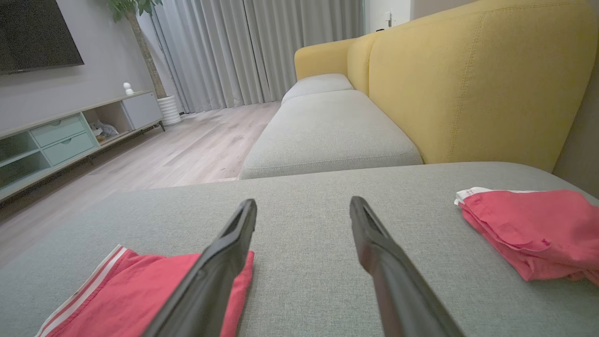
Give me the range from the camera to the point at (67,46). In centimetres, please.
approx. 196.9 centimetres
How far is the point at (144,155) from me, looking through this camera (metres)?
approx. 2.117 metres
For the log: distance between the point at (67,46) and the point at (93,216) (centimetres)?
approx. 258.2 centimetres
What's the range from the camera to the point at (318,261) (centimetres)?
approx. 28.8 centimetres
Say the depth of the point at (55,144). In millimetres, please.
approx. 1671 millimetres
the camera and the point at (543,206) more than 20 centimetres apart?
yes
